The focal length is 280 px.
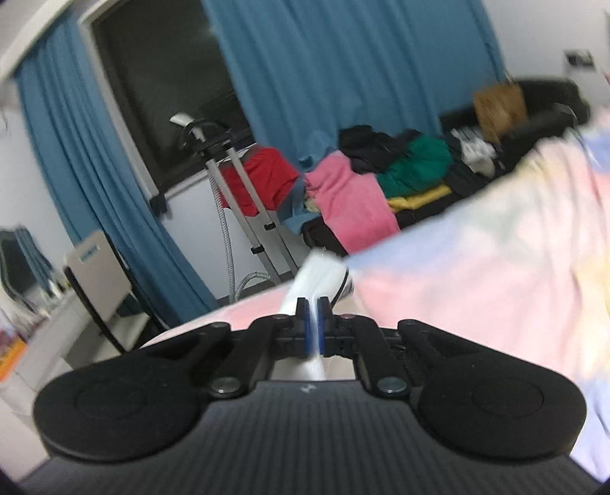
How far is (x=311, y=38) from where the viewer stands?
1162 millimetres

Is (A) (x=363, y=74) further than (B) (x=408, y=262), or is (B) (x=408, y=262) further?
(A) (x=363, y=74)

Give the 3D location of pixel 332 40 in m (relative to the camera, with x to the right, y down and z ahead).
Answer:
(0.115, -1.013, 1.186)

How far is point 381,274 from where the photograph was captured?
45.3 centimetres

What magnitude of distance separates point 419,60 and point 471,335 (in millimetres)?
1444

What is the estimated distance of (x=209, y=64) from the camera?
133.0cm

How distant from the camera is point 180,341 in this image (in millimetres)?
77

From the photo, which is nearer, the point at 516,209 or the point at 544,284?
the point at 544,284

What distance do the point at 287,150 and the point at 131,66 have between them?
1.209 m

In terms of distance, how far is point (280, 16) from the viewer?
1.090m

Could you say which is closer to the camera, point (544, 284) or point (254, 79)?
point (544, 284)

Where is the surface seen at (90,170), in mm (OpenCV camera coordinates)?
(-1376, -437, 1355)

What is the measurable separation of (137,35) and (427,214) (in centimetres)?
194.9

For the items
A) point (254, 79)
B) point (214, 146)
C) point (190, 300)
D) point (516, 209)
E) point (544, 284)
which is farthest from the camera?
point (190, 300)

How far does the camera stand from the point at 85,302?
0.938m

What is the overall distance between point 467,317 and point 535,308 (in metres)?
0.096

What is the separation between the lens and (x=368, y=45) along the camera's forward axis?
1.193 m

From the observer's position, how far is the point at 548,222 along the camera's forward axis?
364 mm

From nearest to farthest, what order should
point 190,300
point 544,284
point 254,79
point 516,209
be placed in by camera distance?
point 544,284 → point 516,209 → point 254,79 → point 190,300

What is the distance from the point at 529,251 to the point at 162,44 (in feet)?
6.381

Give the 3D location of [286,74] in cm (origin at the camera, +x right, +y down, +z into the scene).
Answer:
(-11.5, -80.9, 122.3)

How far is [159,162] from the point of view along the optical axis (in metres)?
1.579

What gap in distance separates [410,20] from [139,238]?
2022mm
